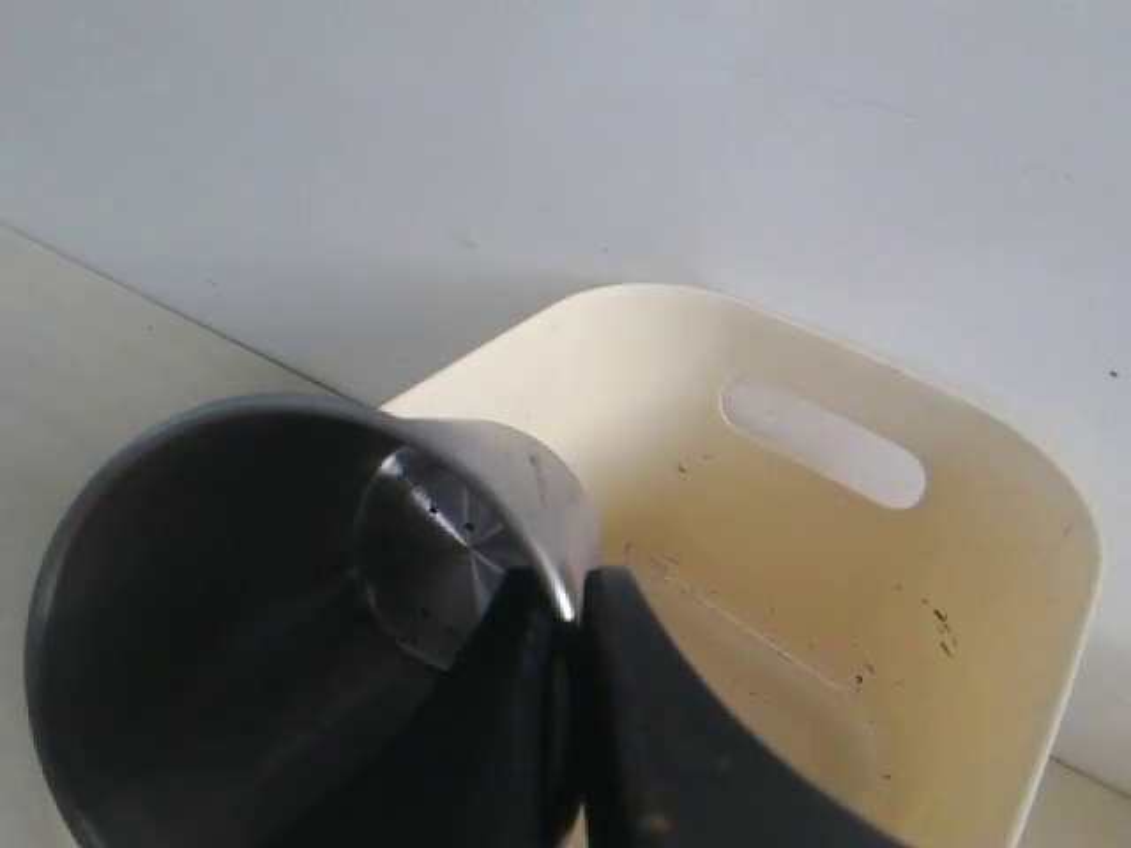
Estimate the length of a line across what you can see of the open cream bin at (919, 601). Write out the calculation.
Real span ≈ 18.5 cm
Edges: (565, 299), (1056, 732)
Span in the image = sqrt((1056 - 565)^2 + (732 - 299)^2) = 655 px
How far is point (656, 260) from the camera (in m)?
0.32
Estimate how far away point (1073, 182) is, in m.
0.23
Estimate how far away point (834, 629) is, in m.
0.34
